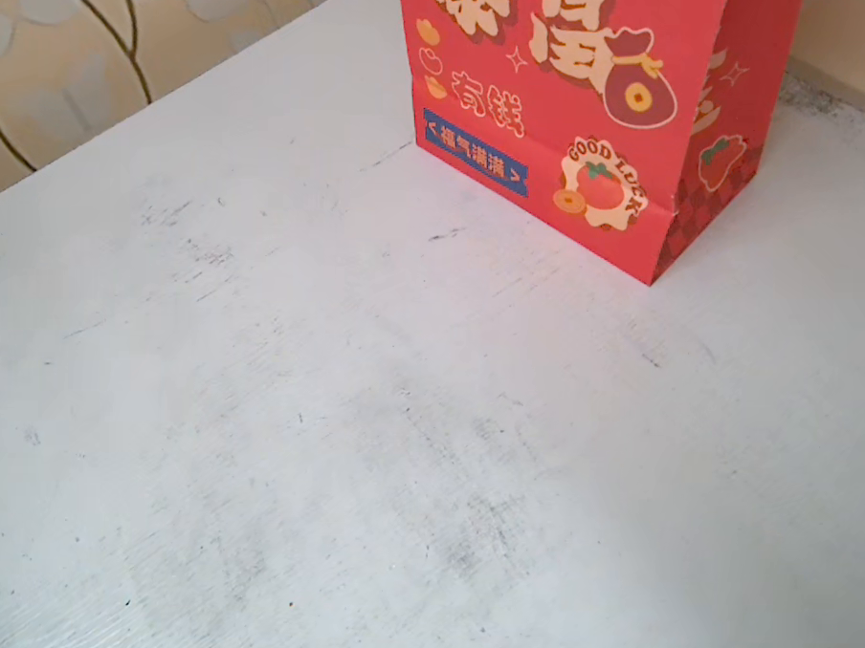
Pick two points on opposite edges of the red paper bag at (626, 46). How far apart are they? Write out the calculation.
Real size ≈ 21.1 cm
Opposite edges: (408, 46), (788, 46)
Size in pixels = 788 - 408 = 380 px
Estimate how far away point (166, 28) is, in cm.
63.2
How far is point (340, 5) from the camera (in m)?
0.611
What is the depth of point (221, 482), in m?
0.381
